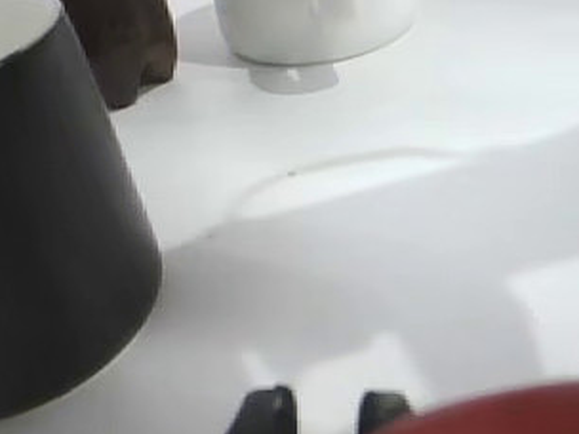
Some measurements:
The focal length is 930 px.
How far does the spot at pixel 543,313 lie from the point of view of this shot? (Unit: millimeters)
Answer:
The depth is 234 millimeters.
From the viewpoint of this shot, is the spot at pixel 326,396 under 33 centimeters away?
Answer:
Yes
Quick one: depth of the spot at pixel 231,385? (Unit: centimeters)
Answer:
Around 23.1 centimeters.
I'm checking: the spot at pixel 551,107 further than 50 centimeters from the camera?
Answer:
No
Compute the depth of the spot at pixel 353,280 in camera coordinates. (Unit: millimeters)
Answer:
That's 258 millimeters.
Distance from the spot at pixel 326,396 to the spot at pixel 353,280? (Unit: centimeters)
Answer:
Approximately 4.5 centimeters.
